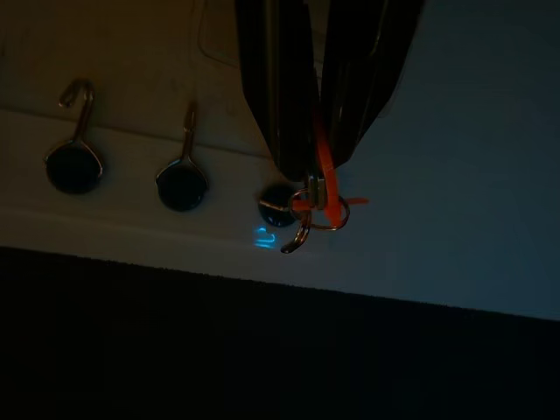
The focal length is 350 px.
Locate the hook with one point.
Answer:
[300, 236]

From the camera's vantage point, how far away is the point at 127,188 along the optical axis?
17.3 cm

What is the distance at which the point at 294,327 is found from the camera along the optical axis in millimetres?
195

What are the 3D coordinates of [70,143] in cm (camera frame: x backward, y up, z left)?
(-15.9, 3.3, 9.7)

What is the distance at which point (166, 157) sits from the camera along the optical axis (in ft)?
0.56

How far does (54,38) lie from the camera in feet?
0.51

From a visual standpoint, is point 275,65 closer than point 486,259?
Yes

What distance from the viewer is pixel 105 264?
179 millimetres

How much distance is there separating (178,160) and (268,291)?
84 mm

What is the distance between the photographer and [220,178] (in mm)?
176

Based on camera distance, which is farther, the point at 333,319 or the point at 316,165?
the point at 333,319

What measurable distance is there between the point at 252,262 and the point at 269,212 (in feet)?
0.10

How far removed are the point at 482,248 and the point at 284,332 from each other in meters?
0.13

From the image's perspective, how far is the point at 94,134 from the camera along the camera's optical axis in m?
0.16

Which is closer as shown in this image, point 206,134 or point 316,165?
point 316,165

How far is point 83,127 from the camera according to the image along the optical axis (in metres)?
0.16

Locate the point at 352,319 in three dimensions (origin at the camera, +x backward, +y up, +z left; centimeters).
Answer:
(-20.0, -6.0, -4.2)

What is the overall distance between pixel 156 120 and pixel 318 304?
0.13 metres
